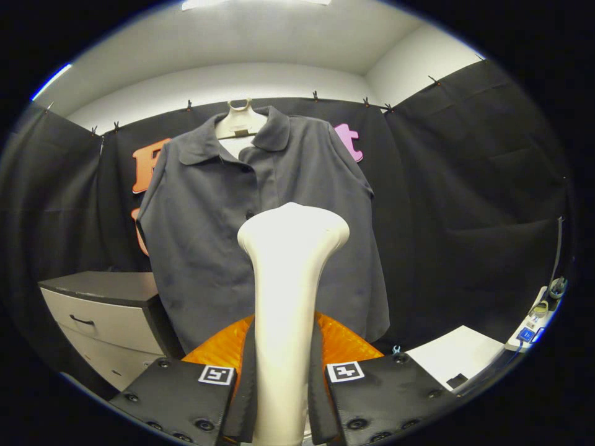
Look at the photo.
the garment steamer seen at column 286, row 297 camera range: 11.2 cm
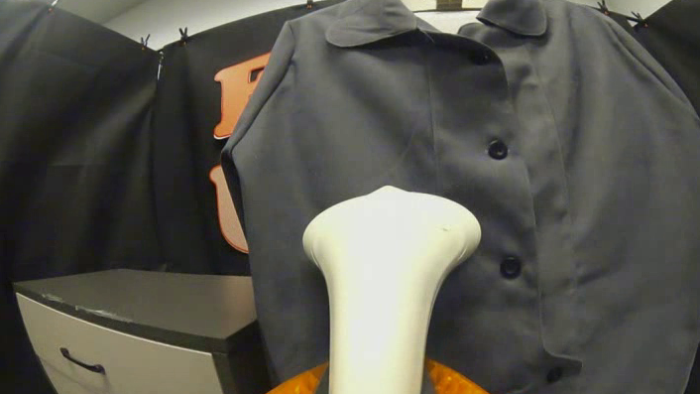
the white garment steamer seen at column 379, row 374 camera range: 9.6 cm
